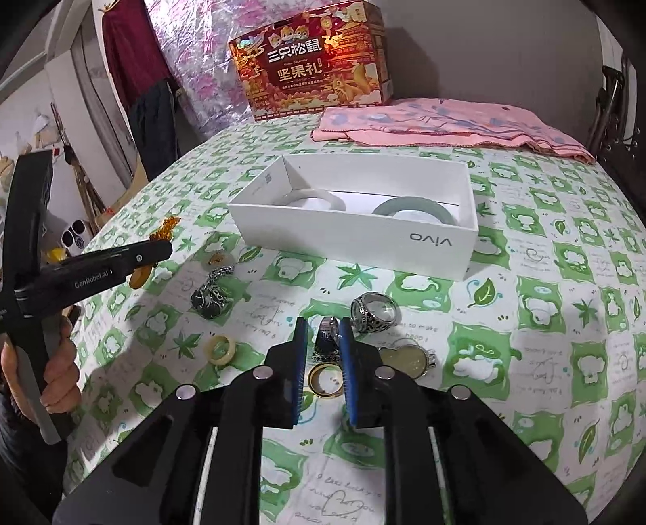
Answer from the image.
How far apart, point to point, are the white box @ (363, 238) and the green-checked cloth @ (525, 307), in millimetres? 122 millimetres
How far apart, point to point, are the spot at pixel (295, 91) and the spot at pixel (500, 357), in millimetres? 670 millimetres
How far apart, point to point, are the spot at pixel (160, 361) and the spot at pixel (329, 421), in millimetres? 132 millimetres
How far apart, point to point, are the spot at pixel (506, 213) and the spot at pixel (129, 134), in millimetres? 2803 millimetres
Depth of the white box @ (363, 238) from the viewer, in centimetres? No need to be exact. Looks like 16 centimetres.
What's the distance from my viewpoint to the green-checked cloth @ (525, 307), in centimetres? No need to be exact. Estimated at 12 centimetres.
